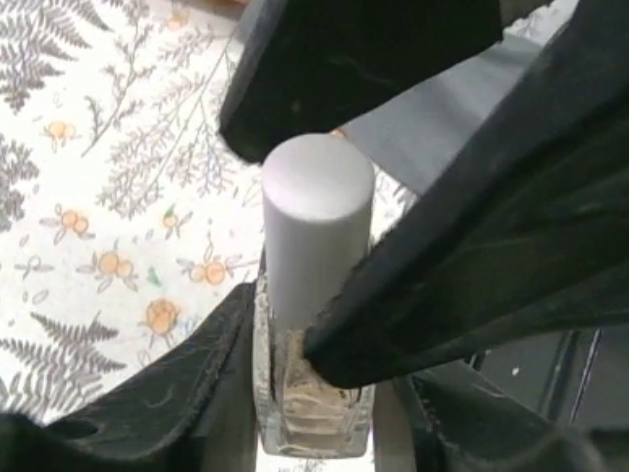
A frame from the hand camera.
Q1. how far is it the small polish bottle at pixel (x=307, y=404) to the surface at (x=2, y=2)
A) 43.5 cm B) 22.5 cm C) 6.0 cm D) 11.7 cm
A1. A

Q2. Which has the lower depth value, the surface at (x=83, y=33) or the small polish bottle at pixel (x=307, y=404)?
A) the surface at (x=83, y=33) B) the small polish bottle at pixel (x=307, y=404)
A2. B

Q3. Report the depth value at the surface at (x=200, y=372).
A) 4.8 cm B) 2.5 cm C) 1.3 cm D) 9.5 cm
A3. D

